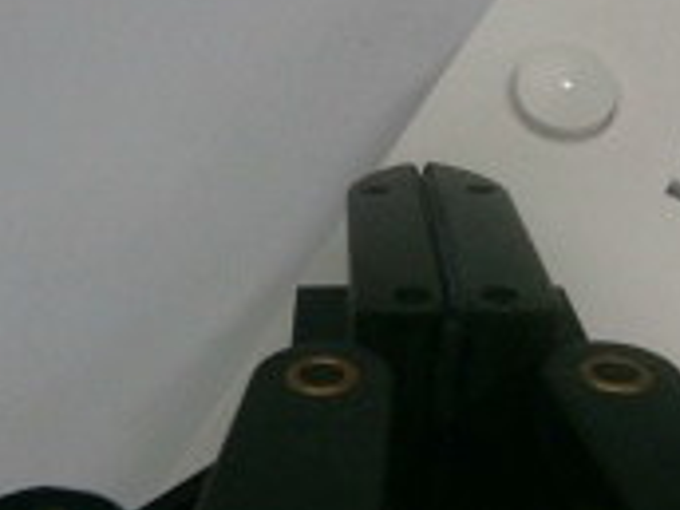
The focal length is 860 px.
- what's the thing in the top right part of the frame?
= A round, whitish, dome-like disc
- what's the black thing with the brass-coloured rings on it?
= The robot's gripper
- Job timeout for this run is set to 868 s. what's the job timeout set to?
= 868 s
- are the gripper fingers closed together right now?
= Yes, the two fingers are pressed together.
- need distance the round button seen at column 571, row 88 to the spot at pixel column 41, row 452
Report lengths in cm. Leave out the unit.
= 10.0
